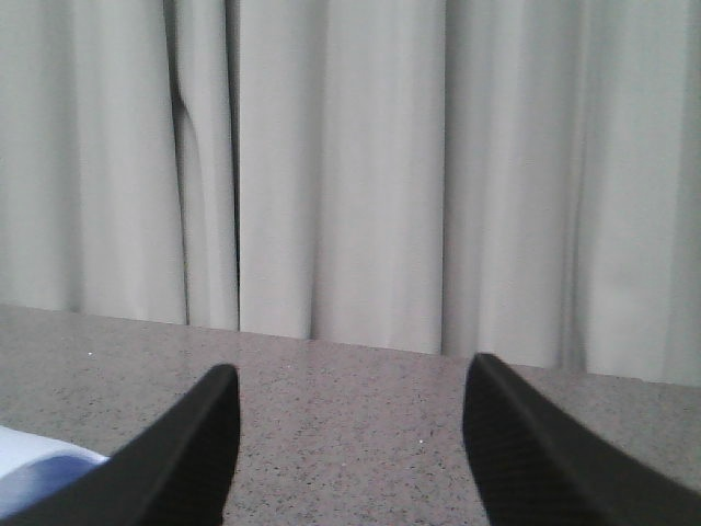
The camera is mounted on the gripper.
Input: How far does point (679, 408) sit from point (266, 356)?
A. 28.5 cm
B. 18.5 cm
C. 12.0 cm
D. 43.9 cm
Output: D. 43.9 cm
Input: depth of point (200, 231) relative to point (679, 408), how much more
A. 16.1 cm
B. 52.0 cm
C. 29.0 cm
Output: A. 16.1 cm
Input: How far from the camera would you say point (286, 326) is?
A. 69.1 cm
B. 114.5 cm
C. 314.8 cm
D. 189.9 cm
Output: A. 69.1 cm
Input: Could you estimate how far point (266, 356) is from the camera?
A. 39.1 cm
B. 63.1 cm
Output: B. 63.1 cm
